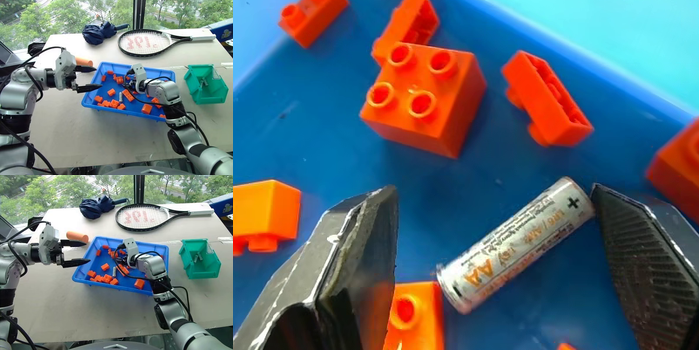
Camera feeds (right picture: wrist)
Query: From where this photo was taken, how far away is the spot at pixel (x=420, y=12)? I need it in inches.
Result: 5.0 in
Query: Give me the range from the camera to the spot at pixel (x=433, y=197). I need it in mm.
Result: 121 mm
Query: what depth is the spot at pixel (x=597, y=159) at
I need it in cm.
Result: 10.9 cm
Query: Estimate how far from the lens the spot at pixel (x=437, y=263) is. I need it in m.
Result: 0.113 m
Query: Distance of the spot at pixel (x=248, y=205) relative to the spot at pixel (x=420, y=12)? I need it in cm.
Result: 9.5 cm
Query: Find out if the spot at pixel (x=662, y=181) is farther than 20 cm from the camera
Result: no
